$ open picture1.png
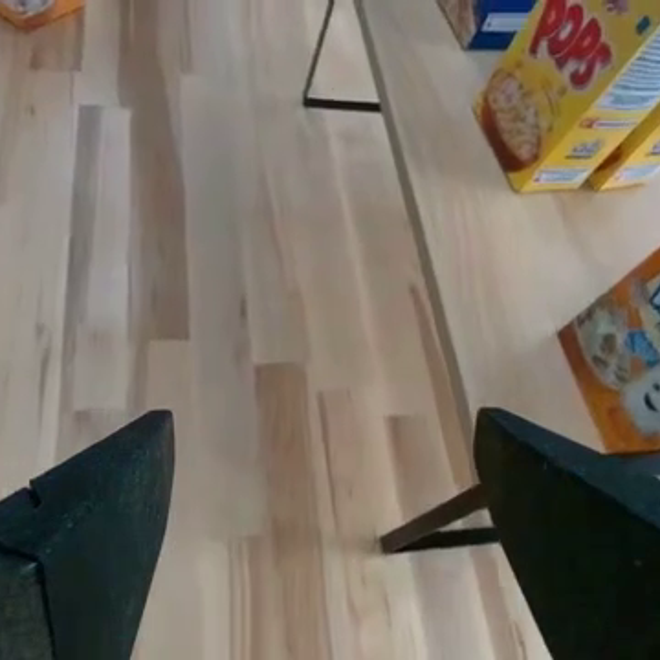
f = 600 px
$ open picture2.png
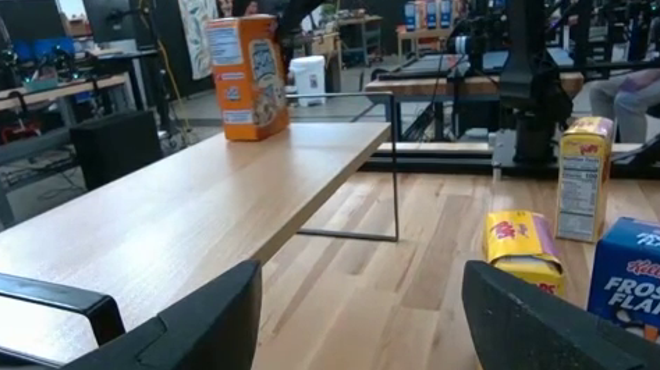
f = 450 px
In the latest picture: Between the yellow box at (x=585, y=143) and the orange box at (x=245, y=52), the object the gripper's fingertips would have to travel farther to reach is the yellow box.
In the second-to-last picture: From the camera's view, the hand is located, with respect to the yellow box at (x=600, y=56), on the left.
